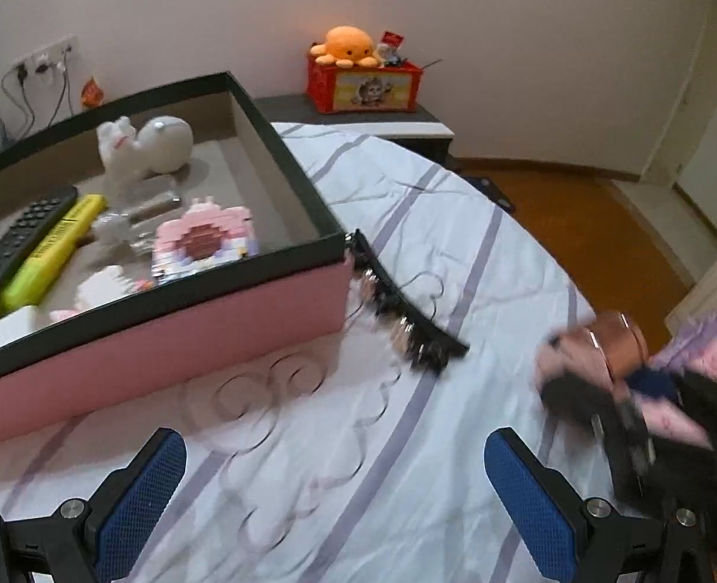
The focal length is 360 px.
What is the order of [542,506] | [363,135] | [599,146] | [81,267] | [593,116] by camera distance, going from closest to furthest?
1. [542,506]
2. [81,267]
3. [363,135]
4. [593,116]
5. [599,146]

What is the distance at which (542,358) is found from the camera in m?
0.15

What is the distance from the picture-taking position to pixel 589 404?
123mm

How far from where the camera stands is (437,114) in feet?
4.53

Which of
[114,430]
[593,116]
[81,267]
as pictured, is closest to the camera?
[114,430]

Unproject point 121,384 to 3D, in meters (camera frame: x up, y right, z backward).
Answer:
(-0.037, -0.100, -0.126)

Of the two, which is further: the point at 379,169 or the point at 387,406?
the point at 379,169

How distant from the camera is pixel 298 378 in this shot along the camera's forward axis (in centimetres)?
15.5

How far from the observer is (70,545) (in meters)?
0.04

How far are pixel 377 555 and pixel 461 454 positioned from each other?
55 millimetres

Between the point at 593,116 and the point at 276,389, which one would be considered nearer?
the point at 276,389

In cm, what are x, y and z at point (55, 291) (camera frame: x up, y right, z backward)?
(0.5, -18.0, -16.2)

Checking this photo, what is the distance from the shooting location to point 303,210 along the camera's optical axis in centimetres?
16.9

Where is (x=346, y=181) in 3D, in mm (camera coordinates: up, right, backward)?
(77, -7, -248)

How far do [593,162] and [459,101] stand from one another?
1252 mm

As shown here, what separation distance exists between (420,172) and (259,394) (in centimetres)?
20.4

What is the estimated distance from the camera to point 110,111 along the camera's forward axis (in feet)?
0.72

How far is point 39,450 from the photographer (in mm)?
109

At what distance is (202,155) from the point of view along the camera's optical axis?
0.26 metres

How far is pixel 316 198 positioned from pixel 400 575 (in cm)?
15.4

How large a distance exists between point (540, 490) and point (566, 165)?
91.79 inches

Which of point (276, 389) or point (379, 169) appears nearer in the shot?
point (276, 389)

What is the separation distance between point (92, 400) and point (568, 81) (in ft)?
6.79
